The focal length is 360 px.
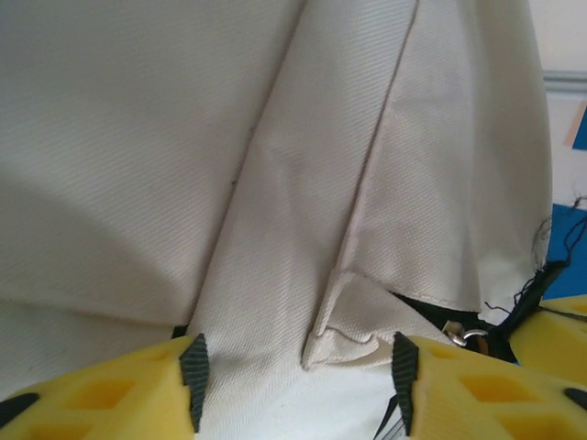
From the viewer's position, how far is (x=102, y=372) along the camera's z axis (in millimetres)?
72

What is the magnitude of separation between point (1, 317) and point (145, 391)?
4.4cm

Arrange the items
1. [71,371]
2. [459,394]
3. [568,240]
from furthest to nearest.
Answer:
[568,240] > [71,371] > [459,394]

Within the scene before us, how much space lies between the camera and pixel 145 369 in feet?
0.237

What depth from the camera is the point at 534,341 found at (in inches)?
4.10

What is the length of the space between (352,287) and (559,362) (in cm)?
5.9

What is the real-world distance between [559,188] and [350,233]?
769 millimetres

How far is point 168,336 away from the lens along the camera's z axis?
10.0 cm

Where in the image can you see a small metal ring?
(470, 335)

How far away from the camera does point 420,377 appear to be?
0.075 meters

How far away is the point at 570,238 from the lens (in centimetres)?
67.7

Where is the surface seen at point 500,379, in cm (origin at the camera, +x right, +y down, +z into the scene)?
(4.0, 3.1, 7.0)

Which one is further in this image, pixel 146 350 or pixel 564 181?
pixel 564 181

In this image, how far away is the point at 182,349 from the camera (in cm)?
8.1

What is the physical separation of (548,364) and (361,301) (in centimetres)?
5.4

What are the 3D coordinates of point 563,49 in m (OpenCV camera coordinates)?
(0.468, -0.292, 0.622)

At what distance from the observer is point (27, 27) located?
71mm

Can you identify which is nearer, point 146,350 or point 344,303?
point 146,350
